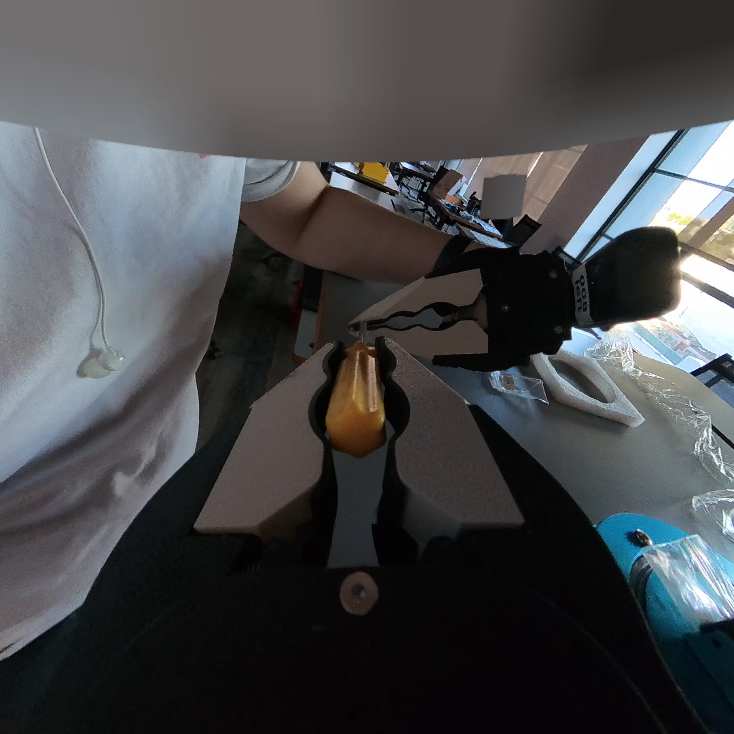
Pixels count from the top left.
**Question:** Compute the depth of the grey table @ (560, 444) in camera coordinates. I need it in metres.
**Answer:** 0.298 meters

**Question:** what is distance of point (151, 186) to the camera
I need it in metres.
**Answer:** 0.200 meters

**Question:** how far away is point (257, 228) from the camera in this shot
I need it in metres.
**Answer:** 0.369 meters

